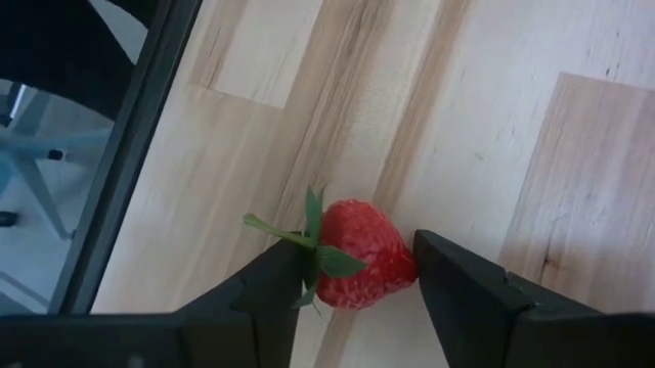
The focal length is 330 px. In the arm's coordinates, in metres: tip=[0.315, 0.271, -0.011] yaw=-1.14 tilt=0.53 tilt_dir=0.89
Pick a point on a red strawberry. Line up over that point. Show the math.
Red strawberry: pixel (360, 255)
Going straight down, the gripper lands at: (361, 242)
Gap right in the picture ≈ 0.002 m
Gap up in the picture ≈ -0.003 m
Picture right, in the arm's axes = (cos(yaw), sin(yaw)) = (cos(-1.14), sin(-1.14)) = (0.418, -0.909)
Picture up, in the arm's axes = (-sin(yaw), cos(yaw)) = (0.909, 0.418)
Move = gap right * picture right + gap up * picture up = 0.002 * (0.418, -0.909) + (-0.003) * (0.909, 0.418) = (-0.002, -0.003) m
New position = tip + move = (0.315, 0.271) + (-0.002, -0.003) = (0.313, 0.268) m
Distance to move = sqrt((-0.002)^2 + (-0.003)^2) = 0.004 m
Lined up before the move (within 0.02 m)? 0.004 < 0.02, so yes
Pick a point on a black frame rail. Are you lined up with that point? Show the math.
Black frame rail: pixel (129, 153)
Going straight down, the gripper lands at: (361, 242)
Gap right in the picture ≈ -0.096 m
Gap up in the picture ≈ 0.034 m
Picture right, in the arm's axes = (cos(yaw), sin(yaw)) = (cos(-1.14), sin(-1.14)) = (0.418, -0.909)
Picture up, in the arm's axes = (-sin(yaw), cos(yaw)) = (0.909, 0.418)
Move = gap right * picture right + gap up * picture up = -0.096 * (0.418, -0.909) + 0.034 * (0.909, 0.418) = (-0.009, 0.101) m
New position = tip + move = (0.315, 0.271) + (-0.009, 0.101) = (0.306, 0.372) m
Distance to move = sqrt((-0.009)^2 + 0.101^2) = 0.101 m
Lined up (within 0.02 m)? 0.101 >= 0.02, so no
